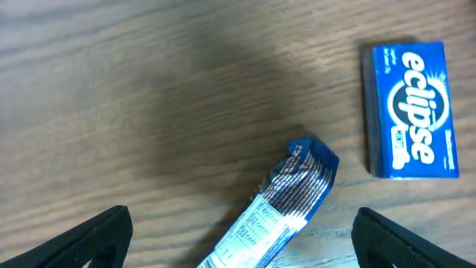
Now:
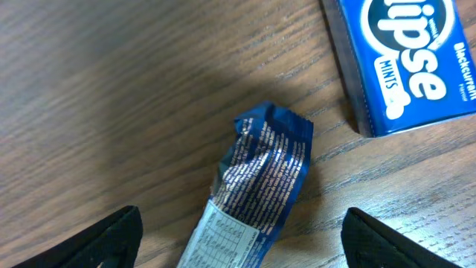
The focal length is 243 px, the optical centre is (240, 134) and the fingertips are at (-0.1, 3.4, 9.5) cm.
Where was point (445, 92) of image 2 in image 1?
[433, 160]
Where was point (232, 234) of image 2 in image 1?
[272, 220]
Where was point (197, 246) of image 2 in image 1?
[245, 223]
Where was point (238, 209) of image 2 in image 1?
[279, 204]
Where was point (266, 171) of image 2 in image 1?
[304, 183]
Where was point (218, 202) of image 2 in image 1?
[266, 196]
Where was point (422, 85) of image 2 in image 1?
[419, 152]
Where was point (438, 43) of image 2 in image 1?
[435, 127]
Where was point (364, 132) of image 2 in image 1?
[374, 173]
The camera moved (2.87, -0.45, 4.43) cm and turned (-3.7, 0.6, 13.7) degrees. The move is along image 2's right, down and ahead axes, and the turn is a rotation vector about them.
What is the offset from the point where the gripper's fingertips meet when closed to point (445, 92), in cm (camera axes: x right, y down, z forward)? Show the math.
Match in image 1: (433, 160)
Lens distortion: small
Corrected for the turn = (433, 160) rotated by (3.7, -0.6, -13.7) degrees = (428, 98)
Shift in x = 428 - 445 = -17 px
Pixels from centre = 428 - 240 = 188 px
Depth = (focal length × move right - pixels from centre × move ahead) / shift = (243 × 2.87 - 188 × 4.43) / (-17) = (697.41 - 832.84) / (-17) = -135.43 / (-17) = 8.0 cm
Right of the camera ≈ 6.9 cm
Down from the camera ≈ -1.4 cm
Offset = (right, down, depth) - fingertips = (6.9, -1.4, 8.0) - (-0.1, 3.4, 9.5) = (7.0, -4.8, -1.5) cm
If I closed now, would that point be between the fingertips? no
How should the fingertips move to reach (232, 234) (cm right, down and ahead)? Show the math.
Match in image 1: (272, 220)
Lens distortion: small
Corrected for the turn = (272, 220) rotated by (3.7, -0.6, -13.7) degrees = (286, 193)
Shift in x = 286 - 232 = 54 px
Pixels from centre = 286 - 240 = 46 px
Depth = (focal length × move right - pixels from centre × move ahead) / shift = (243 × 2.87 - 46 × 4.43) / 54 = (697.41 - 203.78) / 54 = 493.63 / 54 = 9.1 cm
Right of the camera = (x - centre x) × depth / focal length = (232 - 240) × 9.1 / 243 = -0.3 cm
Down from the camera = (y - centre y) × depth / focal length = (234 - 134) × 9.1 / 243 = 3.7 cm
Offset = (right, down, depth) - fingertips = (-0.3, 3.7, 9.1) - (-0.1, 3.4, 9.5) = (-0.2, 0.3, -0.4) cm
If I closed now, would that point be between the fingertips? yes
